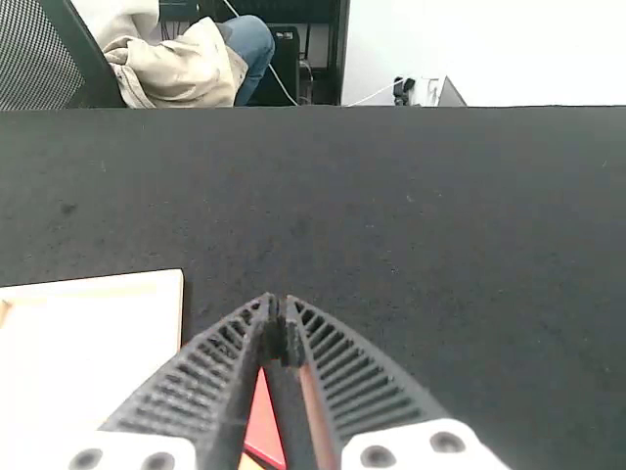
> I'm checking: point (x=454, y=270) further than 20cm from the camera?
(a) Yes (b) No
(a)
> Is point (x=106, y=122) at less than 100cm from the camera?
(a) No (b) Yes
(b)
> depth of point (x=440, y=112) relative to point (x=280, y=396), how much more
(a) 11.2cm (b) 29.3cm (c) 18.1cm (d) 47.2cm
(c)
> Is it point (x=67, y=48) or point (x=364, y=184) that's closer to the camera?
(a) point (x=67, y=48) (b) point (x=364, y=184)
(b)
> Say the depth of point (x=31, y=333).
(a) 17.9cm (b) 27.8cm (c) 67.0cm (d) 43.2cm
(b)
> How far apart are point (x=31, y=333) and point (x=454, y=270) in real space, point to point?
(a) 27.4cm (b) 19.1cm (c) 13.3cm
(a)
